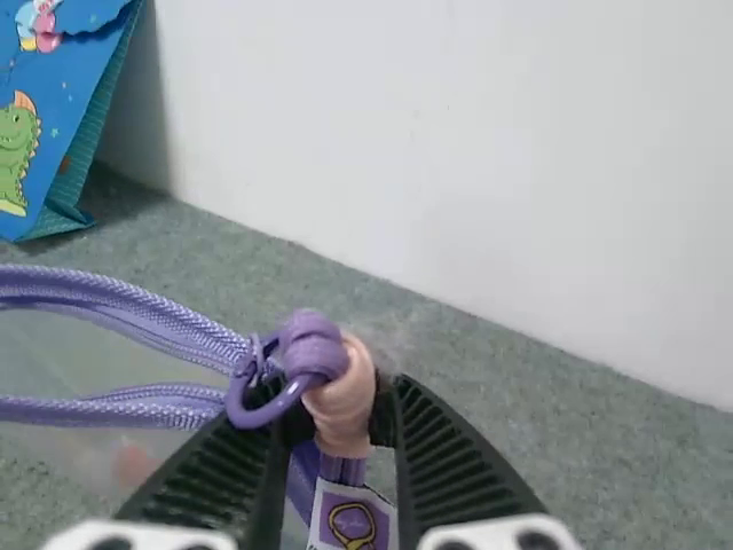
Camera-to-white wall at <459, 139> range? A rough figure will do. Estimated at 421 mm.
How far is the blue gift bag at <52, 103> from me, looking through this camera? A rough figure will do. 513 mm or so.
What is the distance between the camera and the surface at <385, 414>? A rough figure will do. About 116 mm.
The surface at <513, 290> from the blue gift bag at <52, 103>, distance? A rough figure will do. The distance is about 485 mm.
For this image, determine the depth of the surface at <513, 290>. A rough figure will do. I'd estimate 470 mm.
